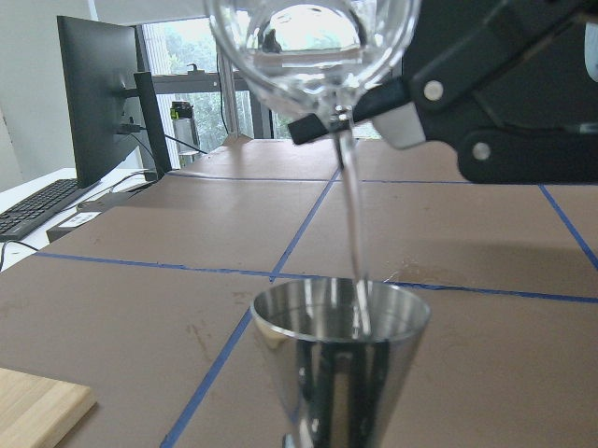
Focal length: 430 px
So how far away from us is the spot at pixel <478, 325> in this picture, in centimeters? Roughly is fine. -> 45 cm.
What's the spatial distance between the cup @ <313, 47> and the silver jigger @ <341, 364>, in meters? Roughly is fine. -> 0.09 m.
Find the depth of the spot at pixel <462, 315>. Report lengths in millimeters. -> 466 mm.
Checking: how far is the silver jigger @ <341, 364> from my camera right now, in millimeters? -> 138 mm.
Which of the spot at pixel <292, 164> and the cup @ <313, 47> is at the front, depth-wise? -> The cup @ <313, 47>.
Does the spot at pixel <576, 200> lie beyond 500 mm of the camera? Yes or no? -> Yes.
